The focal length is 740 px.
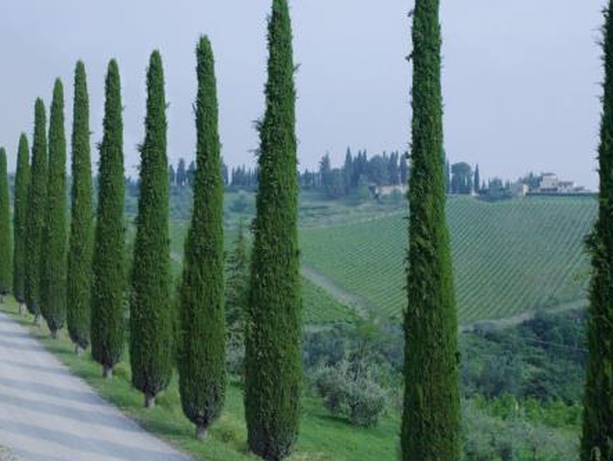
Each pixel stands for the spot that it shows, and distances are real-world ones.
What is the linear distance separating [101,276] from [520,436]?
59.0ft

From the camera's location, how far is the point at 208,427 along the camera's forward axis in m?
17.9

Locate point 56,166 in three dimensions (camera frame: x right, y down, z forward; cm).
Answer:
(-1075, -273, 3179)

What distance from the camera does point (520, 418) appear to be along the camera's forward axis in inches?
1460

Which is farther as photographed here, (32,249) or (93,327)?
(32,249)

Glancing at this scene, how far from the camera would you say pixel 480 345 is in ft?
202

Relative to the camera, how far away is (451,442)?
1181 cm

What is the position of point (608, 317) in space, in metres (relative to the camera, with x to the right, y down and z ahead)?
(3.96, 1.14, 9.78)

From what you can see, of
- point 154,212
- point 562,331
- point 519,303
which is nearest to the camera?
point 154,212

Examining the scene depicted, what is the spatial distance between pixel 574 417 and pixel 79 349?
29515 mm

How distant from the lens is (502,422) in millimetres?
30874

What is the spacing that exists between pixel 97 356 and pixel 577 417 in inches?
1228

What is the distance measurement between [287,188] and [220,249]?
356 centimetres

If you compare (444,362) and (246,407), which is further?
(246,407)

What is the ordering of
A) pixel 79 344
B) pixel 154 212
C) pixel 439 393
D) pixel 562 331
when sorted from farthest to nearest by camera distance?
pixel 562 331 > pixel 79 344 > pixel 154 212 > pixel 439 393

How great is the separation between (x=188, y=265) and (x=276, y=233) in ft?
12.3

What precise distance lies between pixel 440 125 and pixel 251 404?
6.74 meters

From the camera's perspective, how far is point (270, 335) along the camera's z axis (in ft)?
48.9

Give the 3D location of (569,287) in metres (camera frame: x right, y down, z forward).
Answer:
(27.36, 5.91, 77.50)

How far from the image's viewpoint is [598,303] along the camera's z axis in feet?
32.4

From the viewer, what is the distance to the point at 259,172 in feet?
51.8

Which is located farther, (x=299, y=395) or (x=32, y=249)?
(x=32, y=249)

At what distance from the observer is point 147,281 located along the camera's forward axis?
2085cm
